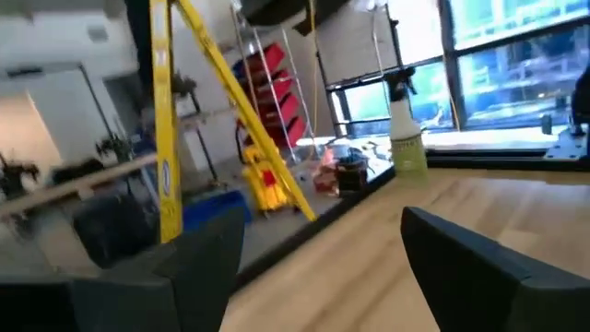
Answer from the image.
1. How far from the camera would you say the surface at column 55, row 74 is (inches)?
121.3 inches
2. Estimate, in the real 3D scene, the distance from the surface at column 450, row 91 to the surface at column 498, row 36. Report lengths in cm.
65.7 centimetres
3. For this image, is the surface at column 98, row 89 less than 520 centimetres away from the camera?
Yes
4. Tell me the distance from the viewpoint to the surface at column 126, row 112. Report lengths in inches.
137.9 inches
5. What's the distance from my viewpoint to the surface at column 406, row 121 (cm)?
64.2 centimetres
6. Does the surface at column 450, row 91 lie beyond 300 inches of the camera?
No
